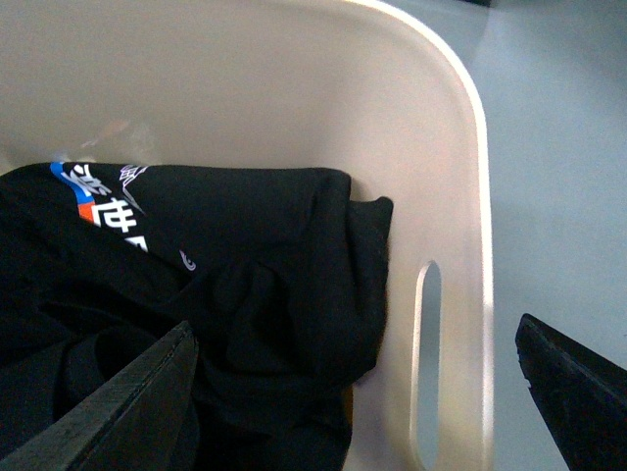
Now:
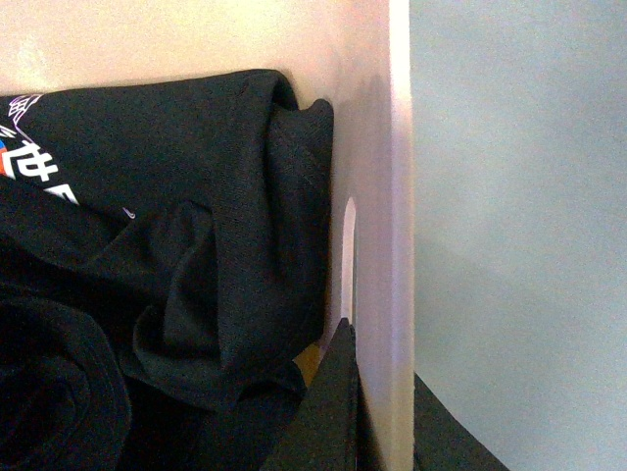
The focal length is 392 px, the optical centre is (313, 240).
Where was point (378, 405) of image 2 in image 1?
on the gripper
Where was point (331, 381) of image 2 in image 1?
on the gripper
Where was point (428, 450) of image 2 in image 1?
on the gripper
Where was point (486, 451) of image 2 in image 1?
on the gripper
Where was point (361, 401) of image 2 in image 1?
on the gripper
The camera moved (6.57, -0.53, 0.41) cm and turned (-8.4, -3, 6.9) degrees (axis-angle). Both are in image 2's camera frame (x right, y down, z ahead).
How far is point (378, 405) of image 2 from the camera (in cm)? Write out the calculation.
Same point in image 1: it moves with the camera, so can't triangulate
Depth ≈ 7.2 cm
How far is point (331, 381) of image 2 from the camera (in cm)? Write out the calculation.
Same point in image 1: it moves with the camera, so can't triangulate
Depth ≈ 7.5 cm
